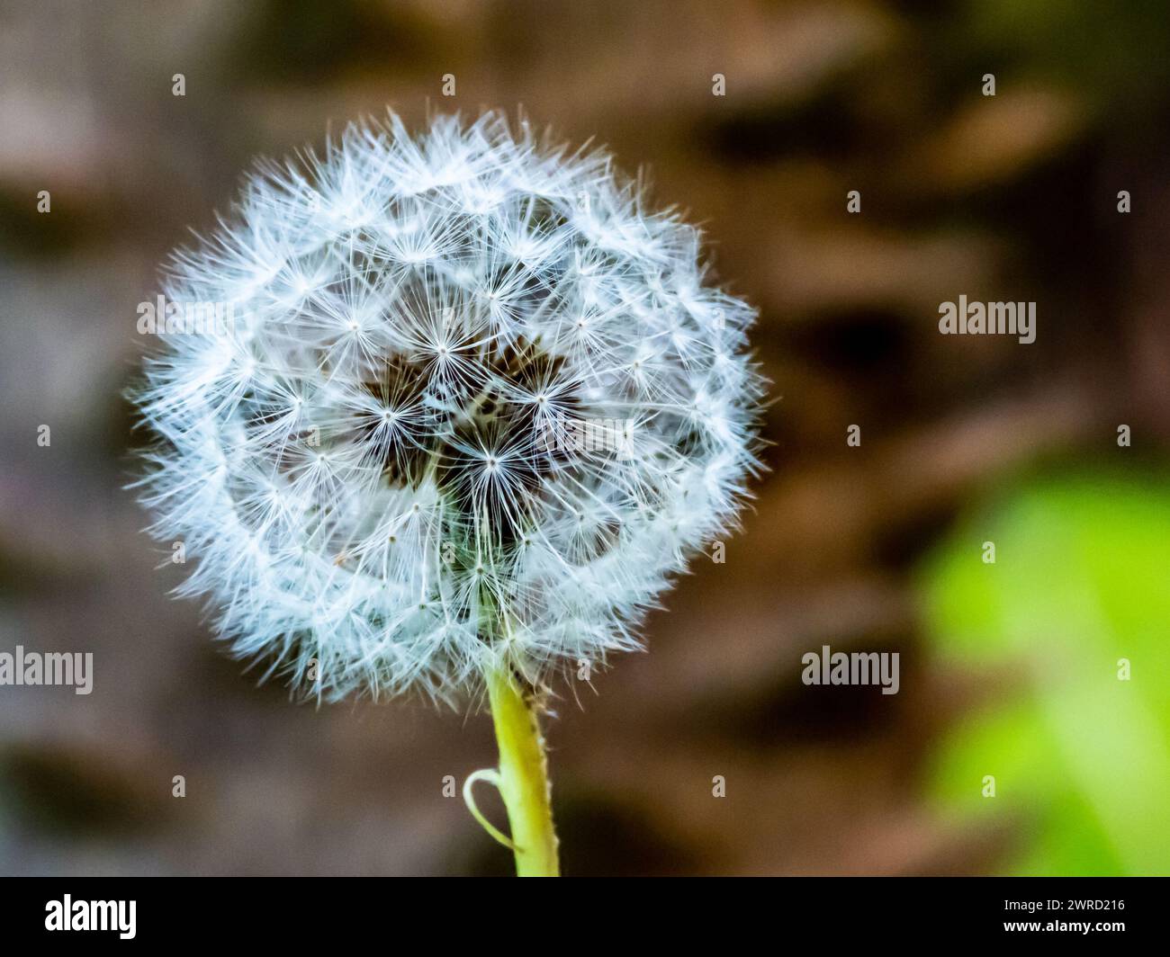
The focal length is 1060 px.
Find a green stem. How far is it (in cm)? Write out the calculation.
Location: (525, 778)
Opposite edges: (501, 670), (541, 876)
Size in the image = √((541 - 501)² + (876 - 670)²) = 210 px
Physical size ≈ 1.5 cm
Distance = focal length · physical size / size in the image = 1060 · 1.5 / 210 = 7.6 cm
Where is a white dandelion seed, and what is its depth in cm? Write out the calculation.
Location: (445, 408)
Opposite edges: (155, 525), (740, 300)
Size in the image = √((740 - 155)² + (525 - 300)²) = 627 px
Physical size ≈ 4.2 cm
Distance = focal length · physical size / size in the image = 1060 · 4.2 / 627 = 7.1 cm
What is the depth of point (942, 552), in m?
0.08
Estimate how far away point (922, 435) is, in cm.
8.1
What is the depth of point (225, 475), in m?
0.07
